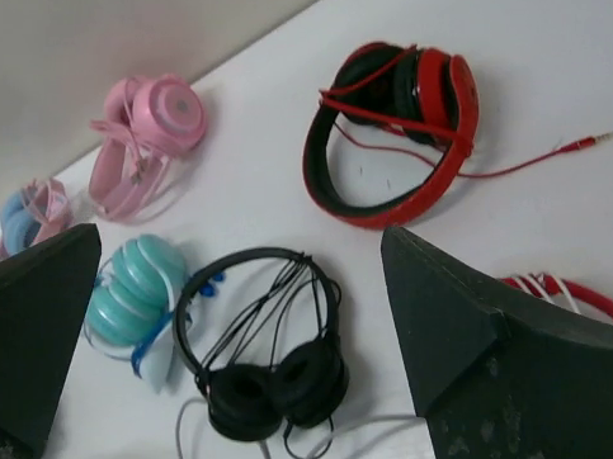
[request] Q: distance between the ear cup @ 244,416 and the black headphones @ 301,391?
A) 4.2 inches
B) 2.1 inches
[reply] B
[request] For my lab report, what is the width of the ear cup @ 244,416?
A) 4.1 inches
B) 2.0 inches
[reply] B
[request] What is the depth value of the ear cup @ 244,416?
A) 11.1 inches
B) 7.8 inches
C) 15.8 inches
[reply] C
